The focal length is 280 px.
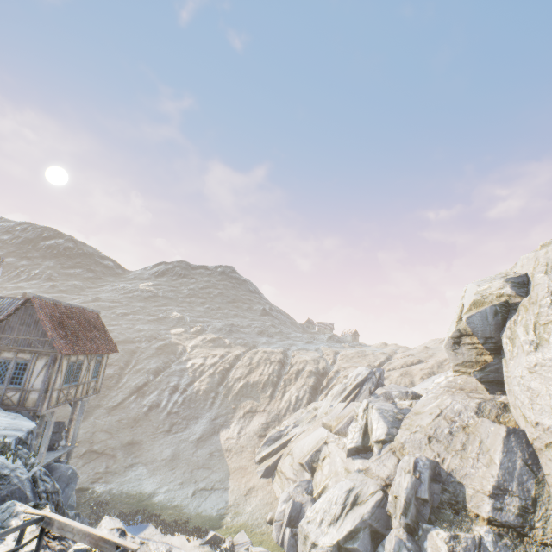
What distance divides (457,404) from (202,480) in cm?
2424

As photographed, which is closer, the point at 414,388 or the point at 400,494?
the point at 400,494

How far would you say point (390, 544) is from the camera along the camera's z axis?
15383mm

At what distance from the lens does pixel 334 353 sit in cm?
6044

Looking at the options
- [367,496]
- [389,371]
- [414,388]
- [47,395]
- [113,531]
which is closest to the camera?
[113,531]

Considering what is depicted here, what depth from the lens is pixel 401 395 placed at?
27094mm

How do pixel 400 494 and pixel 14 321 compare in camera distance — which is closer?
pixel 14 321

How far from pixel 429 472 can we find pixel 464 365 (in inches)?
406

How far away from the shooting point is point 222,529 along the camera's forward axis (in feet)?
69.7

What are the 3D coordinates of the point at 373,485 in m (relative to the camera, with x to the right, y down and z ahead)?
(6.89, 14.73, 19.44)

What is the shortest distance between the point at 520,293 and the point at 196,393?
4022cm

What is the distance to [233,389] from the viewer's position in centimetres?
4394

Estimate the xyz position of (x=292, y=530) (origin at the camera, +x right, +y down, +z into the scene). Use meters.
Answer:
(1.22, 18.39, 19.98)

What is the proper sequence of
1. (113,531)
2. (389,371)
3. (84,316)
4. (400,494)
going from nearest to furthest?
(113,531), (400,494), (84,316), (389,371)

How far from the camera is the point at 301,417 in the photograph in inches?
1393

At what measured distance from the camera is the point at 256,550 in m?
18.1

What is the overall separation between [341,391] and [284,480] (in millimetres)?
11685

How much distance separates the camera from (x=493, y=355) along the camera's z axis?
20453 mm

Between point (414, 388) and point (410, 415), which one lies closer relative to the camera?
point (410, 415)

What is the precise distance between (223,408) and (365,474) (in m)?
24.1

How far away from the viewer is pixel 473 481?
15.8 metres

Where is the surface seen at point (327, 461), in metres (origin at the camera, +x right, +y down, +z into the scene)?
(4.55, 16.49, 24.48)

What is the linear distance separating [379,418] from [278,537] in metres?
11.7
